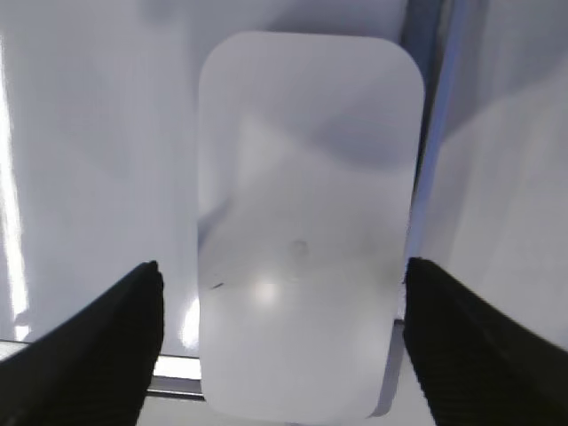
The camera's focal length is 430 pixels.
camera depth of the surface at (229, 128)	13 cm.
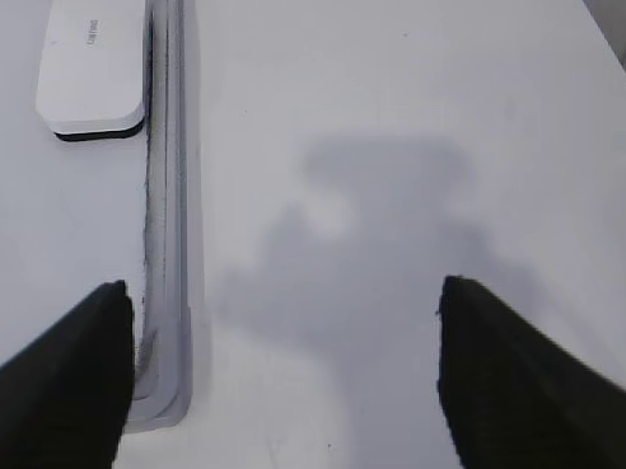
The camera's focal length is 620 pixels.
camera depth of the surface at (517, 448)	9 cm.
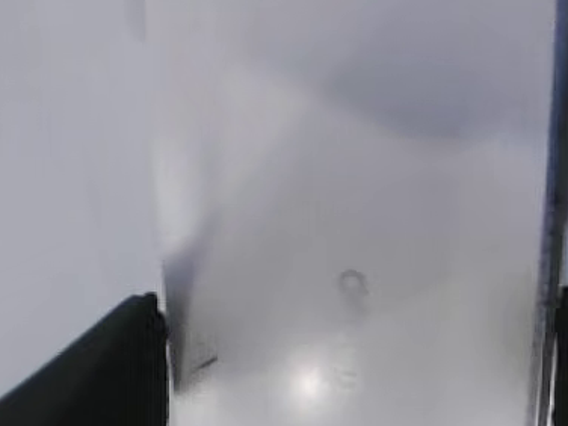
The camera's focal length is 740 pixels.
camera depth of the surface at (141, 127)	16 cm.
